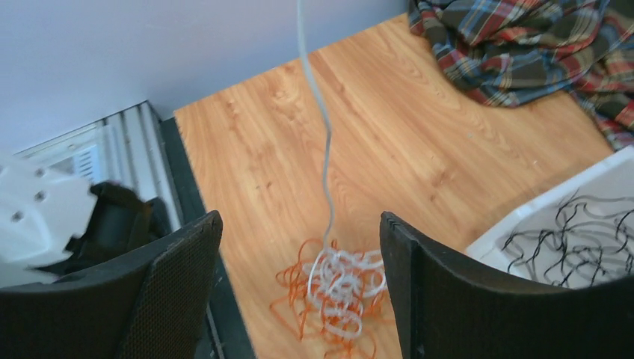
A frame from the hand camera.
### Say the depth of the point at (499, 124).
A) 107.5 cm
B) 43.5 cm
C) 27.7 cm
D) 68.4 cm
B) 43.5 cm

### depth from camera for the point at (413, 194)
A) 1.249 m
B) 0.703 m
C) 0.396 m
C) 0.396 m

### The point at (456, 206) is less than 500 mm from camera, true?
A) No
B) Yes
B) Yes

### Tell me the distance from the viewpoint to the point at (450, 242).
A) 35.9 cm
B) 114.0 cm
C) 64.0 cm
A) 35.9 cm

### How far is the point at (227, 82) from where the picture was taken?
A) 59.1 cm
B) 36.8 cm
A) 59.1 cm

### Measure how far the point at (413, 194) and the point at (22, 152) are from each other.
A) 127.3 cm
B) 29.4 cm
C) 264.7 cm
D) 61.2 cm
D) 61.2 cm

